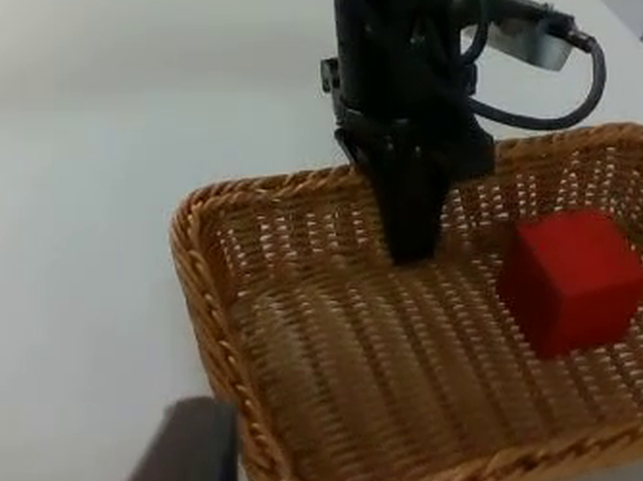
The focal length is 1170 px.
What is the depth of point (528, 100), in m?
0.837
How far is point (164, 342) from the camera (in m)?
0.602
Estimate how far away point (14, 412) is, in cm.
55.2
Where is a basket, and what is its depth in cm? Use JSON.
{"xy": [394, 397], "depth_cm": 59.0}
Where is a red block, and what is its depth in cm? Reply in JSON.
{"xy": [572, 282], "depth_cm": 60.0}
